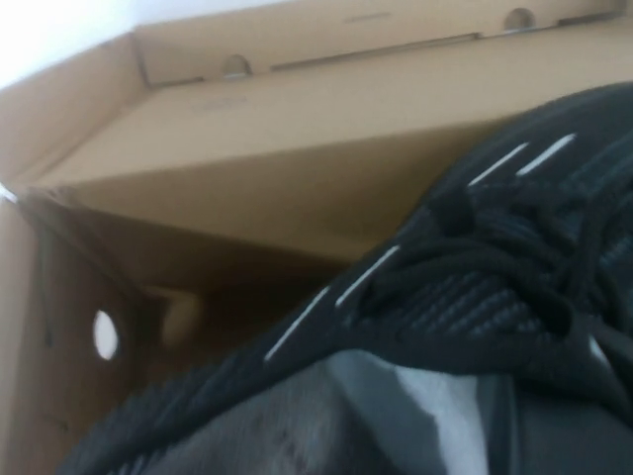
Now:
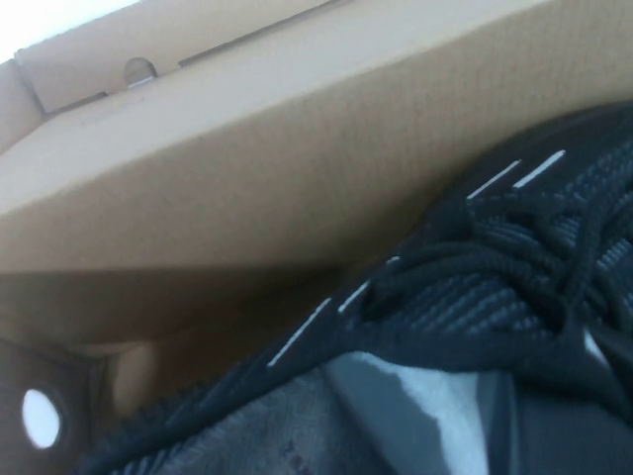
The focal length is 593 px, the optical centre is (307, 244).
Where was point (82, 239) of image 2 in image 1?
[183, 203]
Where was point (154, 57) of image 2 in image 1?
[252, 58]
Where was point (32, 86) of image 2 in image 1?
[143, 58]
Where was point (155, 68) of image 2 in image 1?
[251, 68]
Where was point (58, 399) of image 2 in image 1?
[119, 323]
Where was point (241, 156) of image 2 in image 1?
[323, 168]
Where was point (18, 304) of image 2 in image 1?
[115, 240]
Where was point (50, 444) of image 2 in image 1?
[108, 359]
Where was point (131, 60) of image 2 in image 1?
[231, 56]
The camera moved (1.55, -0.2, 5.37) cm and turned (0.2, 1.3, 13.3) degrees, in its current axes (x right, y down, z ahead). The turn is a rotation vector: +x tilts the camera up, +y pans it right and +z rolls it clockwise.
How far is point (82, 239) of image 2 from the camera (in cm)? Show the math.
Same point in image 1: (183, 203)
Lens distortion: small
Corrected for the turn = (183, 203) rotated by (-0.2, -1.3, -13.3) degrees = (163, 236)
Parallax in x = 163 − 82 = 81 px
Pixels from centre = 163 − 307 = -144 px
Depth = (focal length × move right − pixels from centre × move ahead) ÷ parallax = (593 × 1.55 − (-144) × 5.37) ÷ 81 = (919.15 − (-773.28)) ÷ 81 = 1692.43 ÷ 81 = 20.9 cm
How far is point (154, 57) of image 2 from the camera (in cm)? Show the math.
Same point in image 1: (252, 58)
Lens distortion: small
Corrected for the turn = (252, 58) rotated by (-0.2, -1.3, -13.3) degrees = (197, 79)
Parallax in x = 197 − 154 = 43 px
Pixels from centre = 197 − 307 = -110 px
Depth = (focal length × move right − pixels from centre × move ahead) ÷ parallax = (593 × 1.55 − (-110) × 5.37) ÷ 43 = (919.15 − (-590.7)) ÷ 43 = 1509.85 ÷ 43 = 35.1 cm
